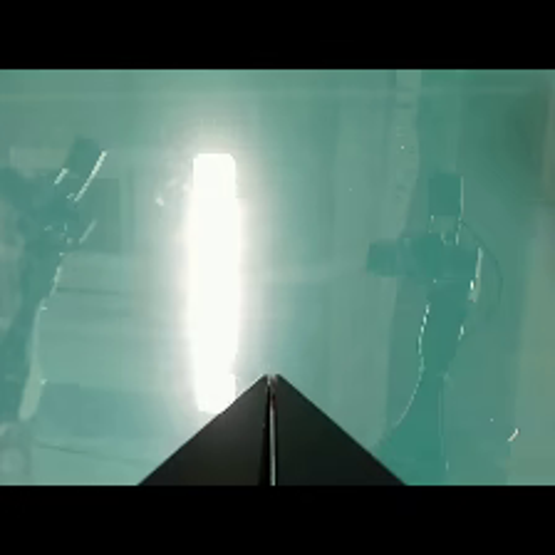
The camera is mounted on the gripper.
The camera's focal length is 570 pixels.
(1) distance from camera to the spot at (469, 291)?
Solution: The distance from the camera to the spot at (469, 291) comes out to 0.396 meters.
(2) what's the real distance the spot at (511, 459) to the spot at (387, 417)
Solution: The spot at (387, 417) lies at a distance from the spot at (511, 459) of about 0.088 meters.
(3) How much is the distance from the spot at (303, 92) to the spot at (449, 194)?
Solution: The 3D distance between the spot at (303, 92) and the spot at (449, 194) comes to 0.125 meters.
(4) Less than 0.3 meters from the camera: is that where the spot at (387, 417) is? (Y/N)
Solution: N
